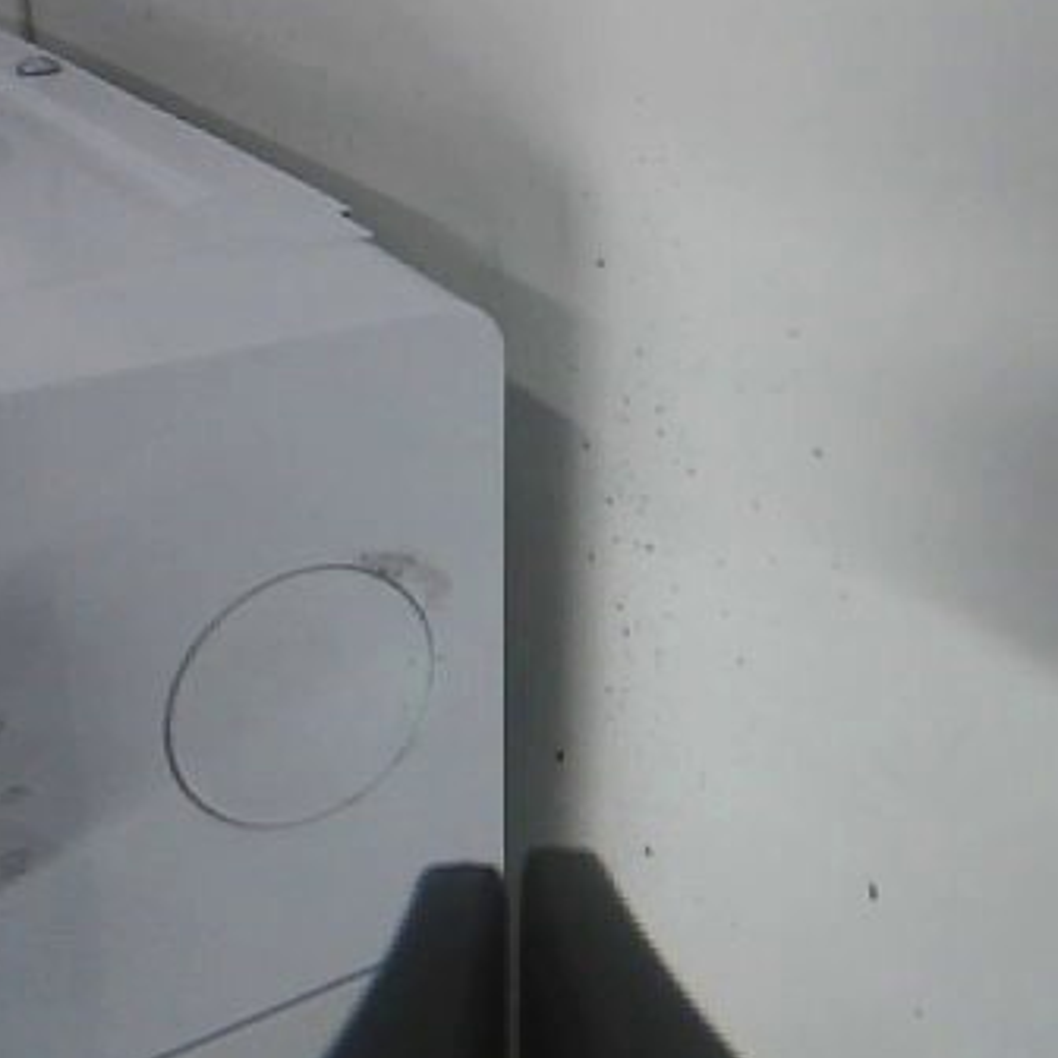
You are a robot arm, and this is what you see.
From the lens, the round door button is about 7.2 inches away.
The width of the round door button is 1.4 inches.
